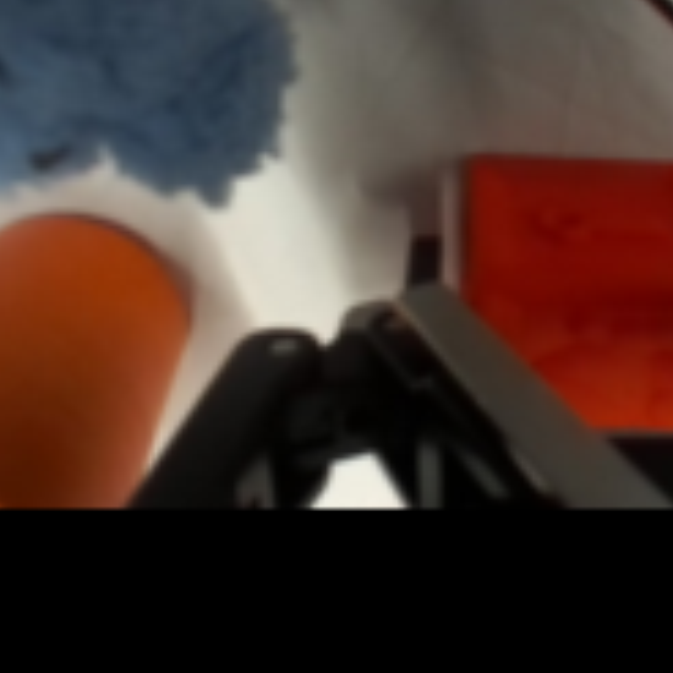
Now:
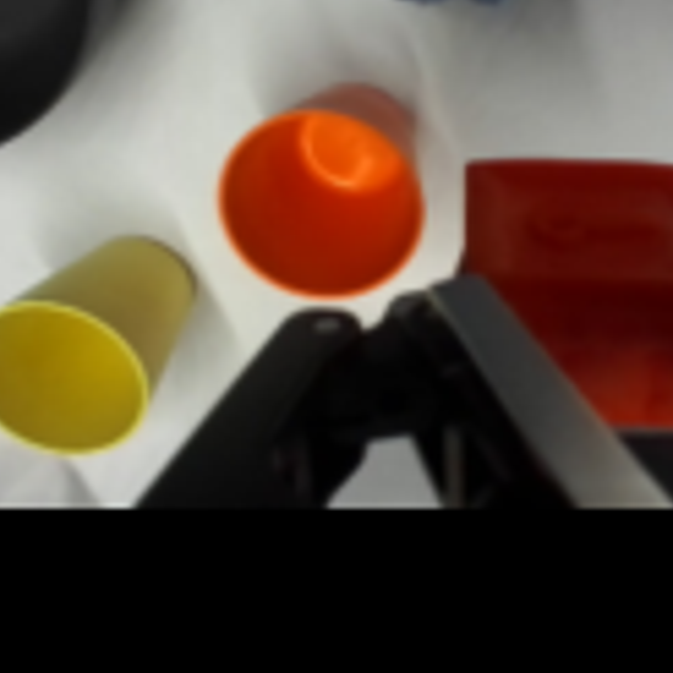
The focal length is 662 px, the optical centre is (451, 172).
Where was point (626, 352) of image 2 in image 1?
moved
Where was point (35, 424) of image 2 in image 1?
out of view
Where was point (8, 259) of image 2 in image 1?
out of view
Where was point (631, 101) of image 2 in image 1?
hidden
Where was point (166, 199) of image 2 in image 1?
out of view
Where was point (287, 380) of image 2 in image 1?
on the gripper
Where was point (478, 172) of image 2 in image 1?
on the gripper
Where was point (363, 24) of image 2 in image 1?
hidden
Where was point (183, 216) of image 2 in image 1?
out of view
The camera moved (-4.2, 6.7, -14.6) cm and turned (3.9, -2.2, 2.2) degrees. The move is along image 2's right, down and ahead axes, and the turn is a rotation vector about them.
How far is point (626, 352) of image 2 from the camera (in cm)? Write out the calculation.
Match in image 1: it moved, so can't triangulate
Depth: about 11.8 cm
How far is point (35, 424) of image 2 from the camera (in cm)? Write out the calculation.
Match in image 1: out of view, so can't triangulate
Depth: about 29.6 cm
